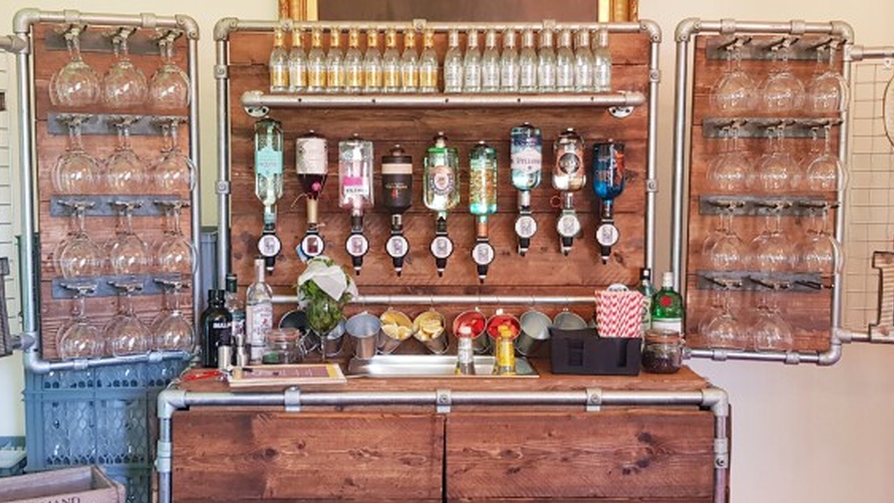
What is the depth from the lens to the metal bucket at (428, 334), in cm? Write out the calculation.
Edge pixels: (431, 308), (431, 353)
True span across the view ≈ 14.0 cm
Apparent span = 353 - 308 = 45 px
Focal length ≈ 990 px
Depth = focal length * true span / apparent span = 990 * 14.0 / 45 = 308.0 cm
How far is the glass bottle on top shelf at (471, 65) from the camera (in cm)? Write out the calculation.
Edge pixels: (472, 29), (471, 92)
True span across the view ≈ 18.2 cm
Apparent span = sqrt((472 - 471)^2 + (92 - 29)^2) = 63 px
Depth = focal length * true span / apparent span = 990 * 18.2 / 63 = 286.0 cm
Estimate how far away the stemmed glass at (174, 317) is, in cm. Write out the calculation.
Edge pixels: (173, 280), (172, 351)
True span across the view ≈ 21.3 cm
Apparent span = sqrt((173 - 172)^2 + (351 - 280)^2) = 71 px
Depth = focal length * true span / apparent span = 990 * 21.3 / 71 = 297.0 cm
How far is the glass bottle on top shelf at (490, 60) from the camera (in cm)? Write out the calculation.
Edge pixels: (490, 30), (490, 92)
True span across the view ≈ 18.0 cm
Apparent span = 92 - 30 = 62 px
Depth = focal length * true span / apparent span = 990 * 18.0 / 62 = 287.4 cm
